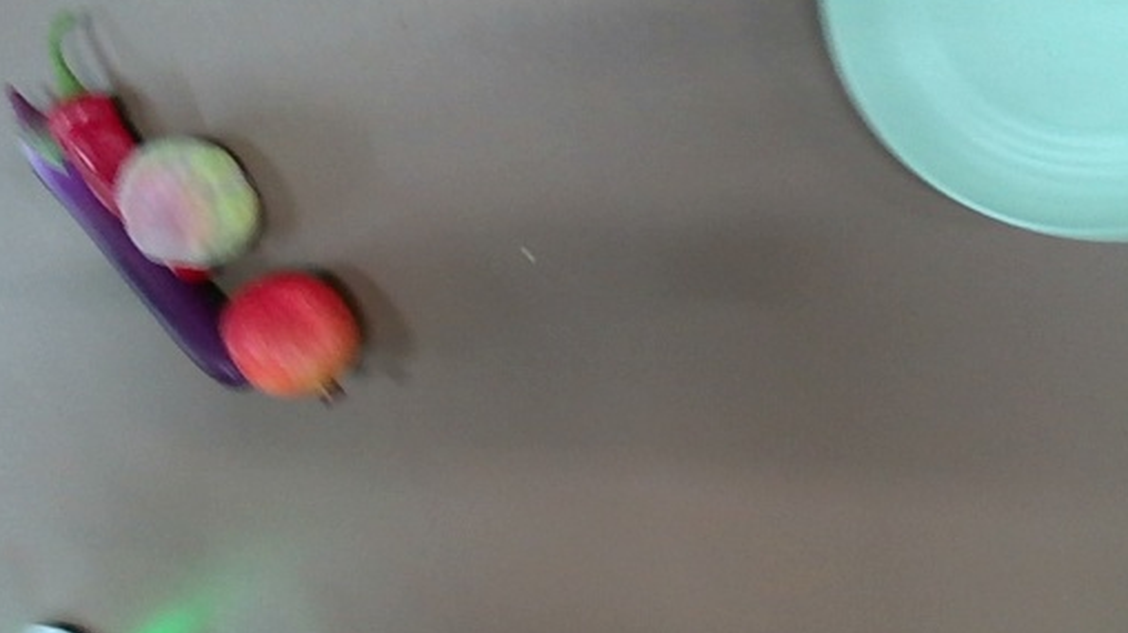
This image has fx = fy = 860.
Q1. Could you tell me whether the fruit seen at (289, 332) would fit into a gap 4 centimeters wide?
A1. nope

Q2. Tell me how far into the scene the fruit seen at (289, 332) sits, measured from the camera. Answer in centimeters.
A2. 52.2 centimeters

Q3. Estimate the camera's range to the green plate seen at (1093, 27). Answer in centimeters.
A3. 33.3 centimeters

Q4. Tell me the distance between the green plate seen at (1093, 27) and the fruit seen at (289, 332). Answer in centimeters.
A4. 45.1 centimeters

